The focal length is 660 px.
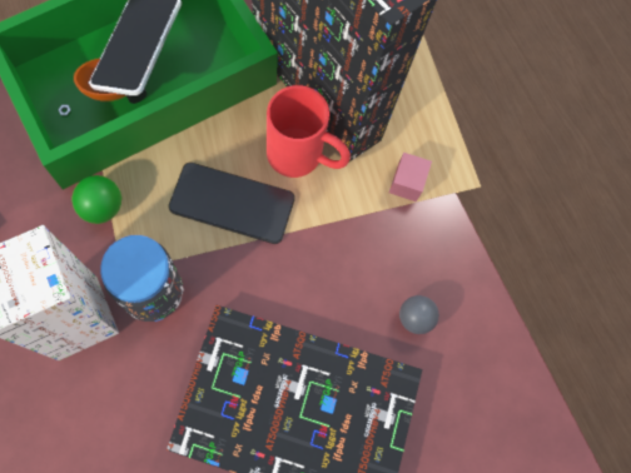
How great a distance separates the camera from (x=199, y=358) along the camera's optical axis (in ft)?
2.35

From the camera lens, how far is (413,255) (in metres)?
0.80

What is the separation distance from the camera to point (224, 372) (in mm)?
713

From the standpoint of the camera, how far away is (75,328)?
64.3 cm

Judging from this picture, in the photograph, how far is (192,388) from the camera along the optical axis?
2.314ft

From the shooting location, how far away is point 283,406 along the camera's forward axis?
70.8 centimetres

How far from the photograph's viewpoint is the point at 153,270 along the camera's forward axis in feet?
2.13

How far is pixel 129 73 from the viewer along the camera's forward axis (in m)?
0.76

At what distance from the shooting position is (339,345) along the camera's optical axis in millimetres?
731

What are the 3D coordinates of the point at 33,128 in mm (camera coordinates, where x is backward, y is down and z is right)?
(-727, -123, -321)

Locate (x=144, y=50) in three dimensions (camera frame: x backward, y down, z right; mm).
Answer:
(-766, -220, -202)

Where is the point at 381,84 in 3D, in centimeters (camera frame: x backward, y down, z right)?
(-65.8, -15.0, 6.4)

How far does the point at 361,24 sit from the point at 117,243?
1.038ft
